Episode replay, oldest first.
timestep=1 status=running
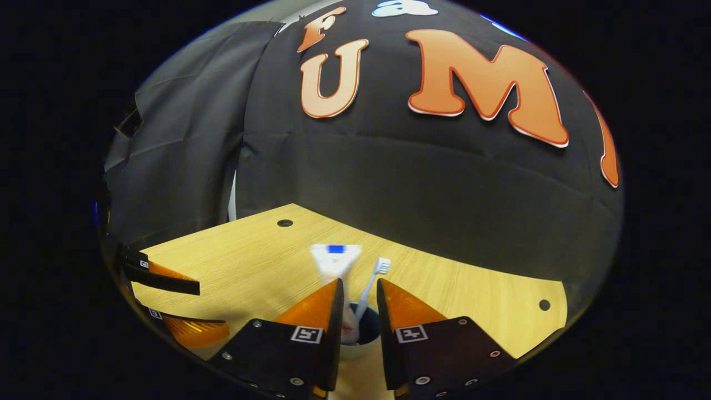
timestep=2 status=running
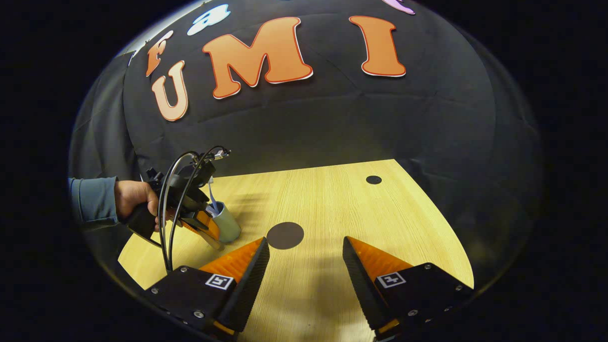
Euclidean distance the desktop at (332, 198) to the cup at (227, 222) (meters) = 0.276
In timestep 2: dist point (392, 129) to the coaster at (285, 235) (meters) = 0.521
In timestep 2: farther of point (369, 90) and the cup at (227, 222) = point (369, 90)
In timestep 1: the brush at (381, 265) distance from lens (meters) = 0.172
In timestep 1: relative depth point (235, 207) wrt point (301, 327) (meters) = 0.650
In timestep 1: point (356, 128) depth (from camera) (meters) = 0.424
